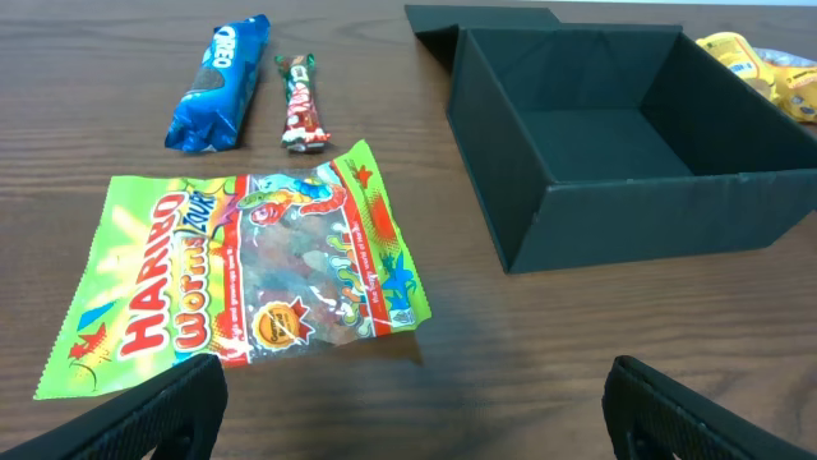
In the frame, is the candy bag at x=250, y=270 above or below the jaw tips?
Above

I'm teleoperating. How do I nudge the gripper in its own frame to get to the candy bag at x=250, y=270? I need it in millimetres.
Left by 89 mm, then down by 49 mm, then forward by 125 mm

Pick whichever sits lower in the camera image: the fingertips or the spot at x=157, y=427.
The spot at x=157, y=427

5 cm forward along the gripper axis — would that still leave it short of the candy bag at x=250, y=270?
Yes

